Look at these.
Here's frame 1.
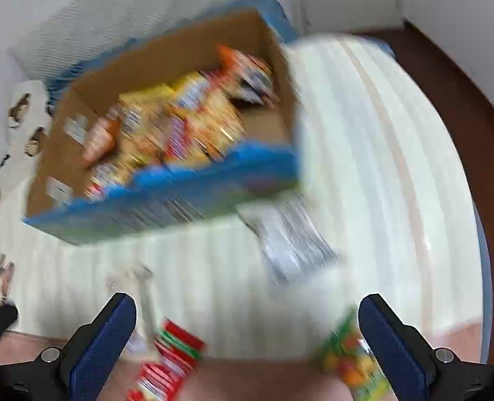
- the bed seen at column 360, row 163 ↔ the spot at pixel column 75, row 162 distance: 39.8 cm
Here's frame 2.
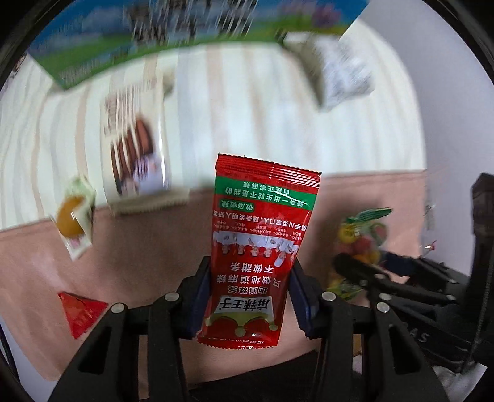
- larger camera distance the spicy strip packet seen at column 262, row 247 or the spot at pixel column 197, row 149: The spot at pixel column 197, row 149
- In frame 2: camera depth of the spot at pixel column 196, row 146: 14.7 cm
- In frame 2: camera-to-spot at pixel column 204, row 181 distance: 15.1 cm
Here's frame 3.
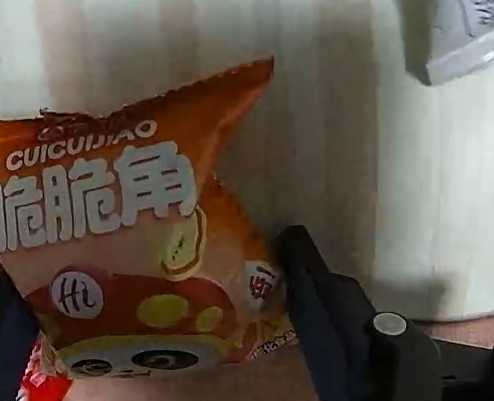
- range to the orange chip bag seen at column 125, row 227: 8.3 cm
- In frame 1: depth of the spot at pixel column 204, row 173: 23.7 cm
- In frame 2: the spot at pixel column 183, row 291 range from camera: 8.2 cm
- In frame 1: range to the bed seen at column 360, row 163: 29.7 cm
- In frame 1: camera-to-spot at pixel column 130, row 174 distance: 34.8 cm
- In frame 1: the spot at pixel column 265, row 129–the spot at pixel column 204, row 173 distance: 13.7 cm
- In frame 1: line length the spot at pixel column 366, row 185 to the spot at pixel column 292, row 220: 9.1 cm
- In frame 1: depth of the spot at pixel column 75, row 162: 36.5 cm
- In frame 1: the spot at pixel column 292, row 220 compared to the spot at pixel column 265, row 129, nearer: The spot at pixel column 292, row 220
